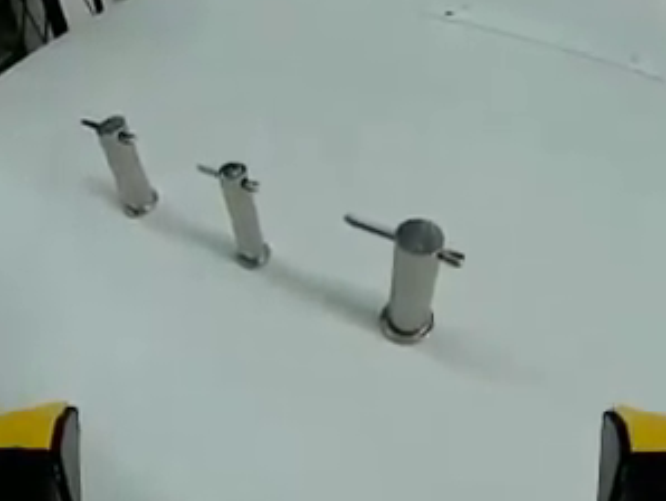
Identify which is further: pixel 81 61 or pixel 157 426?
pixel 81 61

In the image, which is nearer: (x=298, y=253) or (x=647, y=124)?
(x=298, y=253)

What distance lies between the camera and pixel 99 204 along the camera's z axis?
295mm

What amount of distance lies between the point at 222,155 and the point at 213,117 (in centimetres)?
5.4

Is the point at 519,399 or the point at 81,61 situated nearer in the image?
the point at 519,399

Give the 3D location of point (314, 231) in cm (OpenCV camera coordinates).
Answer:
(-1.1, -1.1, 27.2)

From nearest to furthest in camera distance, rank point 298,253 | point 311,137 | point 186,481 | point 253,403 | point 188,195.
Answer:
point 186,481 → point 253,403 → point 298,253 → point 188,195 → point 311,137

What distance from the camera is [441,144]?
321mm

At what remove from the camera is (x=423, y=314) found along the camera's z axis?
212mm

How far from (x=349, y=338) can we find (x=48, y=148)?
1.005 ft

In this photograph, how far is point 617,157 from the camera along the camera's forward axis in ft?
1.007

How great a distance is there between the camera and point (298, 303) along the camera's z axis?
0.240 m

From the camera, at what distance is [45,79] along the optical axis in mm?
438

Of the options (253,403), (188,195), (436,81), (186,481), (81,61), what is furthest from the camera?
(81,61)

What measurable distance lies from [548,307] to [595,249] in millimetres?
57

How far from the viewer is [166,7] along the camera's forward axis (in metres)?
0.550

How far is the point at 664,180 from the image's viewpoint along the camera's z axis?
11.39 inches

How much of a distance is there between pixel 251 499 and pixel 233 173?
0.146 meters

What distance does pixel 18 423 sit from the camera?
70mm

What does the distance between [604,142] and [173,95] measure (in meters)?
0.366

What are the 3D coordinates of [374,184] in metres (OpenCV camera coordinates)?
(0.026, -0.041, 0.296)

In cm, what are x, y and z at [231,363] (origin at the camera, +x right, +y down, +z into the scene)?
(-4.8, 5.4, 21.8)

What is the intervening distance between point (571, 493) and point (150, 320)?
0.722 ft
